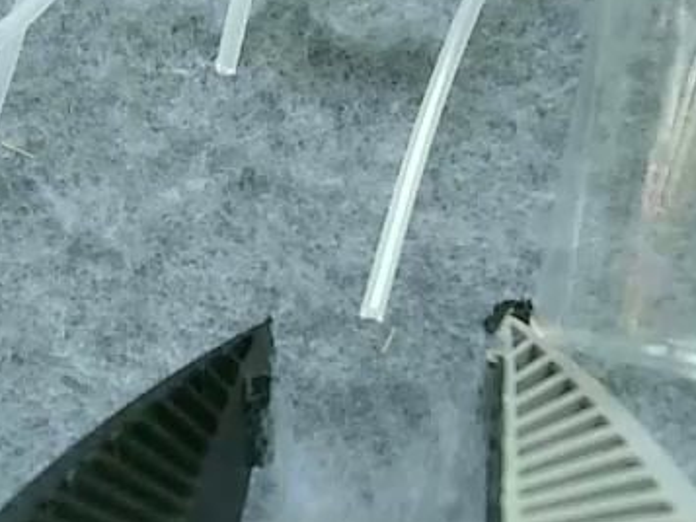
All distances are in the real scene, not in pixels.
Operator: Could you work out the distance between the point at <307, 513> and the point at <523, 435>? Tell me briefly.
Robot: 4.4 centimeters or so.
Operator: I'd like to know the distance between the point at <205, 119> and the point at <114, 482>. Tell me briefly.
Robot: Looks like 6.2 centimeters.
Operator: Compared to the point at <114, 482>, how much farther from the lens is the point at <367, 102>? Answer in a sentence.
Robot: The gap is 3.8 centimeters.
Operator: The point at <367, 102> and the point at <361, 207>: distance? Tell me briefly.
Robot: 1.6 centimeters or so.
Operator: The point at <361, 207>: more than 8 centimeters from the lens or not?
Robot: yes
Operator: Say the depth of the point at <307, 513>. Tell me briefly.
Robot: Maybe 13.6 centimeters.
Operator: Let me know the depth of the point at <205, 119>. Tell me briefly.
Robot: Approximately 13.8 centimeters.
